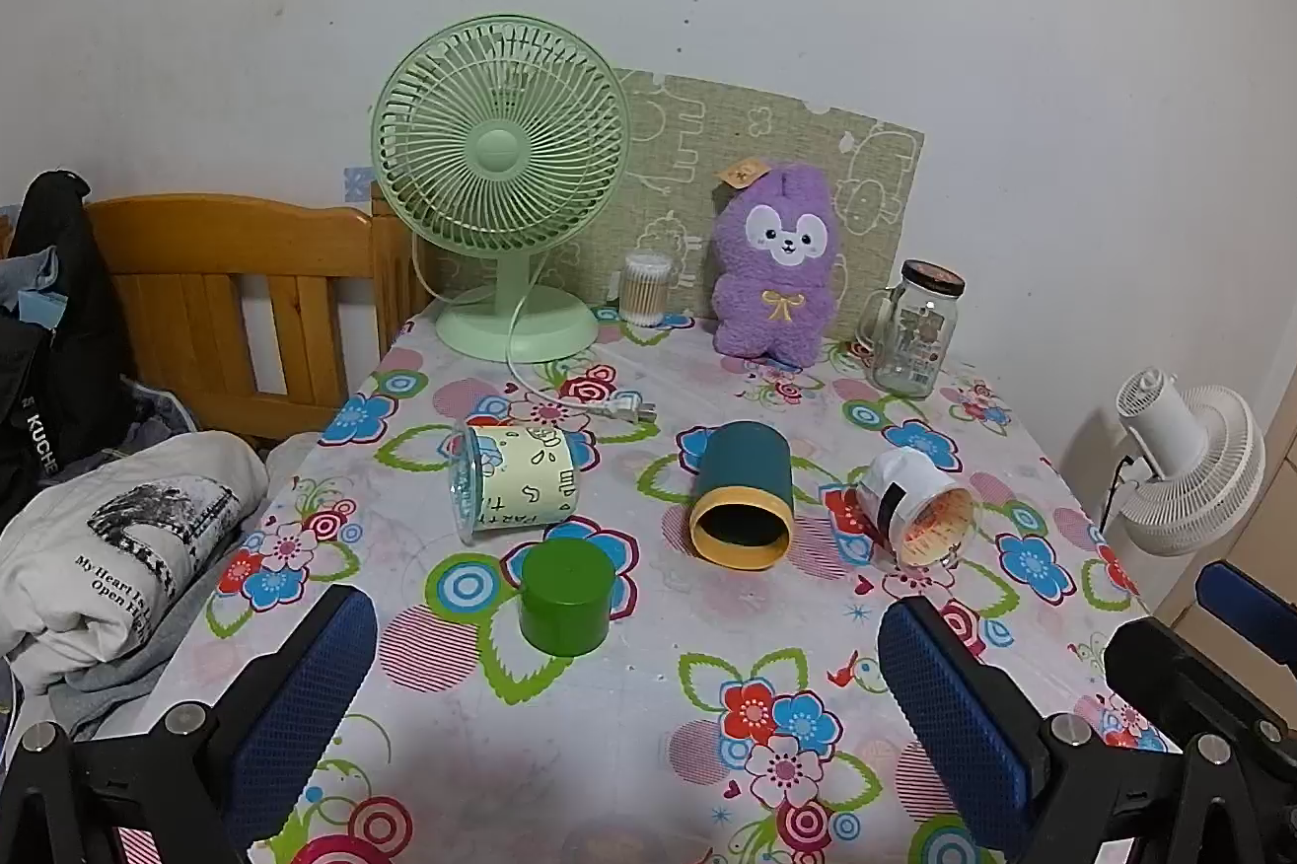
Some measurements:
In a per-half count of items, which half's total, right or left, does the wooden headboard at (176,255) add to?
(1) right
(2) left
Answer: (2) left
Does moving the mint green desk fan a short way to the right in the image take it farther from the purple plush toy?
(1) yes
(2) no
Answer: (2) no
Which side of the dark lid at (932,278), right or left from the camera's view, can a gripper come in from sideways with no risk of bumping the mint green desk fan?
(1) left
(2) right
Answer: (2) right
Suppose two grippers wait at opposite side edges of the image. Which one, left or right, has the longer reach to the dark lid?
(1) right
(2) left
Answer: (2) left
